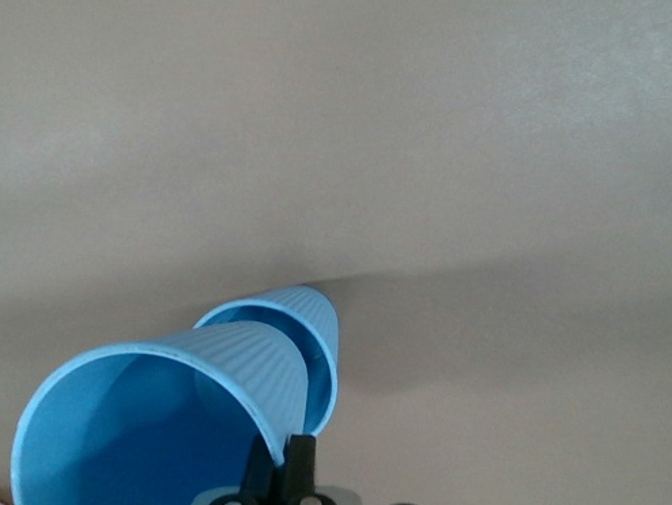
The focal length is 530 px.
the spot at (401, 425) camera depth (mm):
368
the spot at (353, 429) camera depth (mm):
374
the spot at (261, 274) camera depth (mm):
366
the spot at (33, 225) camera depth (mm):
388
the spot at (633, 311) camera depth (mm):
332
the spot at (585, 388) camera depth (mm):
344
